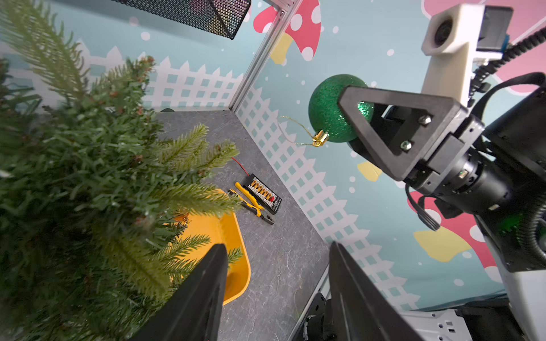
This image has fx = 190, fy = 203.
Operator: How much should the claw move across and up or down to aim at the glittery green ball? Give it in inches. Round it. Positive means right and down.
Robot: [+2, -2]
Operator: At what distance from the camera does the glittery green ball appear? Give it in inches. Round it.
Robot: 6
